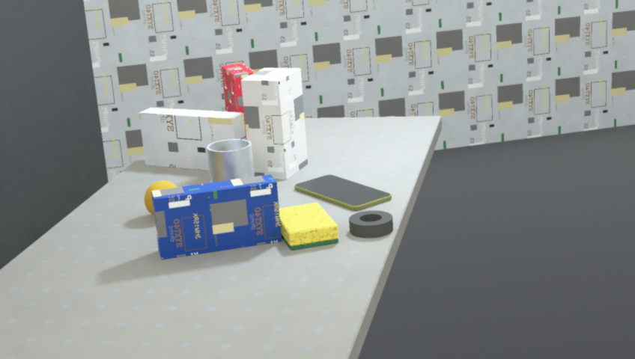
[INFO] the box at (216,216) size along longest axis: 0.6 ft
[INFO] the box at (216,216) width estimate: 0.3 ft
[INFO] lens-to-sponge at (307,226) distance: 4.8 ft
